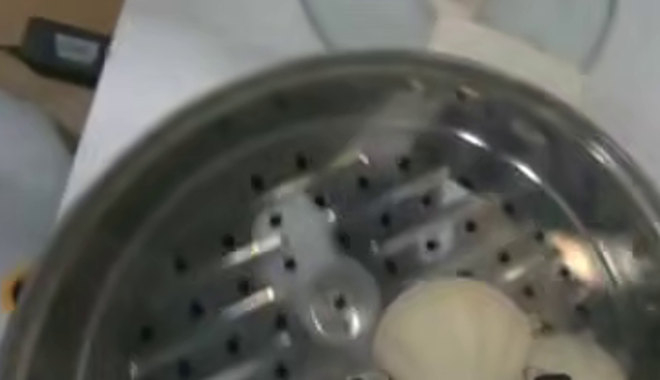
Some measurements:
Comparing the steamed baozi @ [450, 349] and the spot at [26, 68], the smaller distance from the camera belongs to the steamed baozi @ [450, 349].
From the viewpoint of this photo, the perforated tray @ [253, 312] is thirty-one centimetres away.
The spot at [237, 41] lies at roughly fifty centimetres from the camera.
